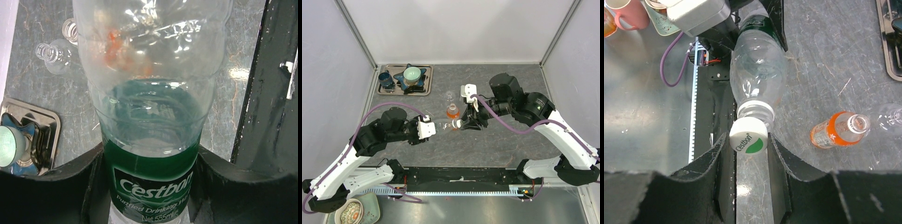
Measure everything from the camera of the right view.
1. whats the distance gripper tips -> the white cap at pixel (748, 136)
Around 0.7 inches to the white cap at pixel (748, 136).
